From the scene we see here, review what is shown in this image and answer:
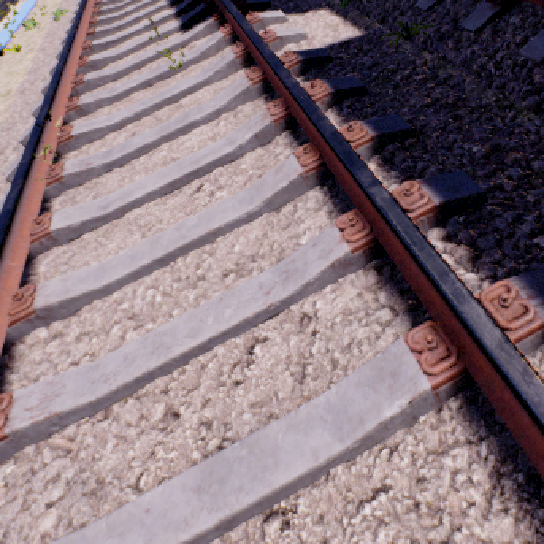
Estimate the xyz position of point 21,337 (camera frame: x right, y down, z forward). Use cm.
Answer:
(-135, 32, 313)

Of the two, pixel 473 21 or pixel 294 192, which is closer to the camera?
pixel 294 192

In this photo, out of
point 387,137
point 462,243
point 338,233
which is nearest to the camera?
point 462,243

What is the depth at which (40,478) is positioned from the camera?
2408 millimetres

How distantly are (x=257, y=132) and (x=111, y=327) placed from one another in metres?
1.54

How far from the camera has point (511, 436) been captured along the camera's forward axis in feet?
5.32

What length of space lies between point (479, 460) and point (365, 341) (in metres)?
0.62

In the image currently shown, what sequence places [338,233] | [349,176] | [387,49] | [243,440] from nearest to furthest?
[243,440] → [338,233] → [349,176] → [387,49]

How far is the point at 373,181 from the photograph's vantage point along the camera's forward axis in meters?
2.23

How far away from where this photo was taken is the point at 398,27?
413 cm

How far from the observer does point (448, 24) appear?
147 inches

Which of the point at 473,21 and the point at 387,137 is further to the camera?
the point at 473,21

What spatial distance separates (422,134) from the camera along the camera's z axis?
9.47ft

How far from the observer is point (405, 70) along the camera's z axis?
11.7 ft

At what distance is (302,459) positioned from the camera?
1.84m

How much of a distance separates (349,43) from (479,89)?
5.34ft

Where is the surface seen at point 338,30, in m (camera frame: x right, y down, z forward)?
(0.64, -2.34, 4.57)

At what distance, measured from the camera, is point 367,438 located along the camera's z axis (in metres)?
1.79

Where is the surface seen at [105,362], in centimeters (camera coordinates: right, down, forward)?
(-75, 39, 259)

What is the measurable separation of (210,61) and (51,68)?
3.18 meters

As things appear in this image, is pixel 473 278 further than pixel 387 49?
No

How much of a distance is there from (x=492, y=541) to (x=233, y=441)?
3.21ft

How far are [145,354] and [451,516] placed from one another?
1469 millimetres
